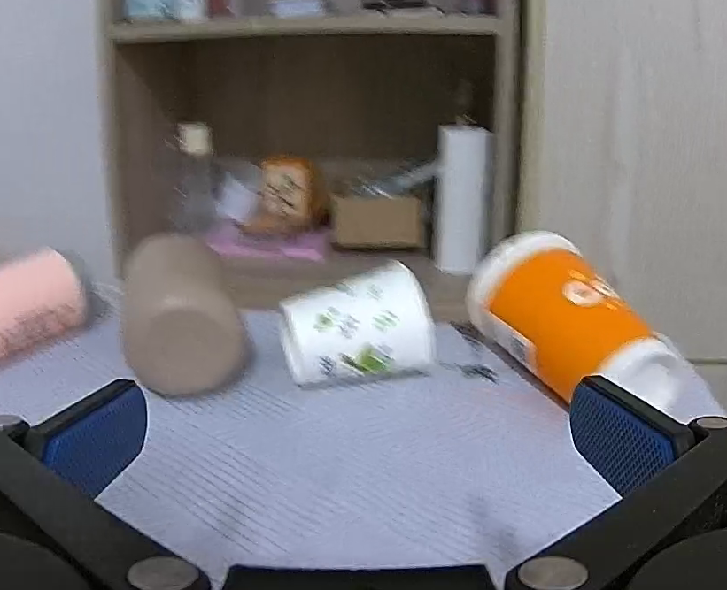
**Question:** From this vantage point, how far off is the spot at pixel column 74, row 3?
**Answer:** Approx. 42 inches

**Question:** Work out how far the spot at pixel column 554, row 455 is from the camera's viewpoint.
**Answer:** Approx. 14 inches

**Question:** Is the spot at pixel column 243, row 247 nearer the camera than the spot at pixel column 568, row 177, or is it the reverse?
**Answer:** The spot at pixel column 568, row 177

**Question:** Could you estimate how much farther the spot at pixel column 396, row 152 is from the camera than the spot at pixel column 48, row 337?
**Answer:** Approx. 22 inches

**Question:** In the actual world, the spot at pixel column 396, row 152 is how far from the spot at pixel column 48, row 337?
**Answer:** Approx. 27 inches

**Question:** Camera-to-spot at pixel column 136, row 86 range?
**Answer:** Approx. 32 inches

